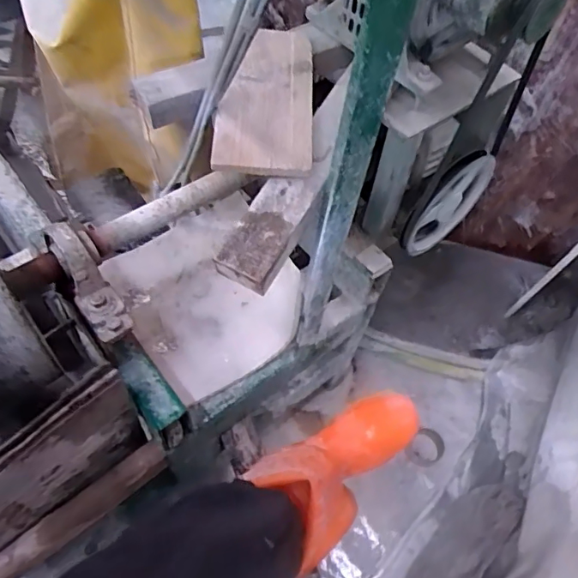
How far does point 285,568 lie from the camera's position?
459 millimetres

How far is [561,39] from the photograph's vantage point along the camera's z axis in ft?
3.159

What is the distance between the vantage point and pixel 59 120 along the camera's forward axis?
1110mm

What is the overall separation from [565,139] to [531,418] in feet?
2.021

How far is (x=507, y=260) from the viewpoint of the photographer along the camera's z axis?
1.548 metres

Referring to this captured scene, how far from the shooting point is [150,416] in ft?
2.376

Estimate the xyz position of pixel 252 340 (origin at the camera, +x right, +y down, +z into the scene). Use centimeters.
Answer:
(-6.1, 8.7, 86.9)

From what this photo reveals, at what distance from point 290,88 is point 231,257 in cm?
25.5

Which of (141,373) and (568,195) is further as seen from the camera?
(568,195)

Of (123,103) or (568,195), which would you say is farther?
(568,195)

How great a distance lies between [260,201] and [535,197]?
969 millimetres

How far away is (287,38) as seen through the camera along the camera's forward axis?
28.63 inches

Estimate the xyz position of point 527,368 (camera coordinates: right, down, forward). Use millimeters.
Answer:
(602, 200, 1300)

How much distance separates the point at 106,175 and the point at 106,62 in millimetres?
757

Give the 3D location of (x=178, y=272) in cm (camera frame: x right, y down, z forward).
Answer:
(-20.2, -3.1, 94.4)

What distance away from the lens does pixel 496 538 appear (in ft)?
3.143

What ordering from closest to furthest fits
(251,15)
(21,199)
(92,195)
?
(251,15)
(21,199)
(92,195)

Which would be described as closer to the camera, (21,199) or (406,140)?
(406,140)

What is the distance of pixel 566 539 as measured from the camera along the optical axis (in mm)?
763

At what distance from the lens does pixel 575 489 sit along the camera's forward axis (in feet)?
2.517

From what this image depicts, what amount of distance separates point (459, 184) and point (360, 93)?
0.439 m

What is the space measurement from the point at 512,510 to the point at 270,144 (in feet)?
2.731

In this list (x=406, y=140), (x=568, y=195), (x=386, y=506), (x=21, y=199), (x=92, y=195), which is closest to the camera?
(x=406, y=140)
